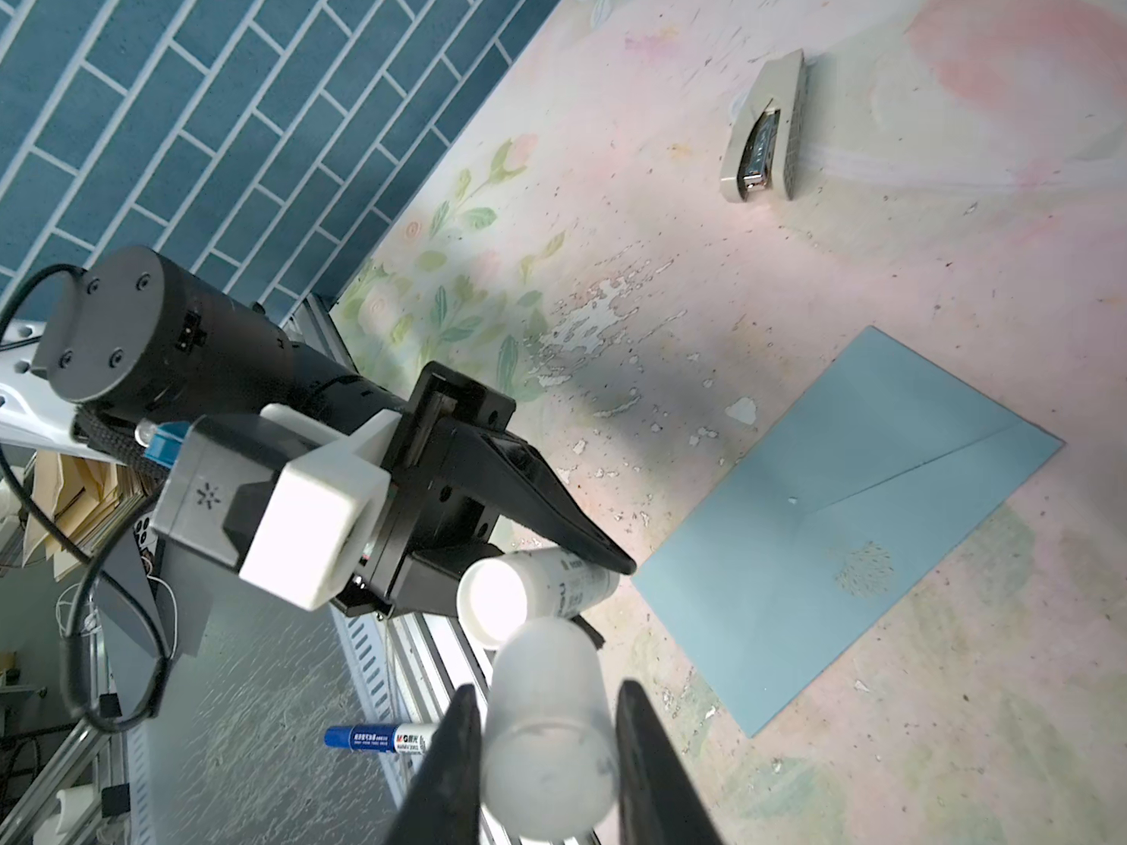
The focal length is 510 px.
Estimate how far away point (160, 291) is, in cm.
17.5
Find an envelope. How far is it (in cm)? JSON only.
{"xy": [891, 456], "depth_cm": 30.2}
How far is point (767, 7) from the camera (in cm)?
44.1
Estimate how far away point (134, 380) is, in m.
0.167
